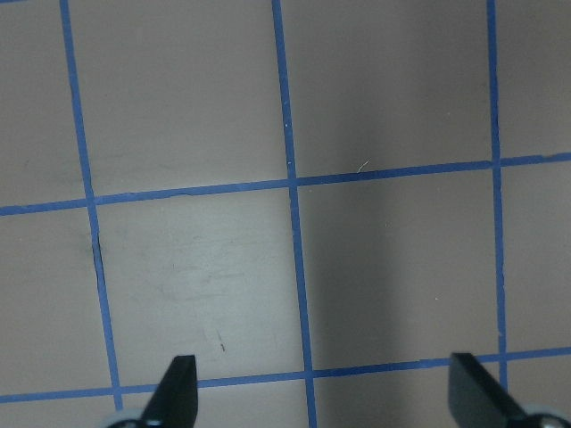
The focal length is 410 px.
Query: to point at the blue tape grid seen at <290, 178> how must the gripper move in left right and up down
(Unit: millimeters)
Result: 10 to the left, 66 up
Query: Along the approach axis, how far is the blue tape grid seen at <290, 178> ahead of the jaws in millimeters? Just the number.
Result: 337
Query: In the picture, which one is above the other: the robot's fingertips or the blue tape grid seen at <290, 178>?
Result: the blue tape grid seen at <290, 178>
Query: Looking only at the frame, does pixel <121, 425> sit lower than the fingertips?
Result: yes
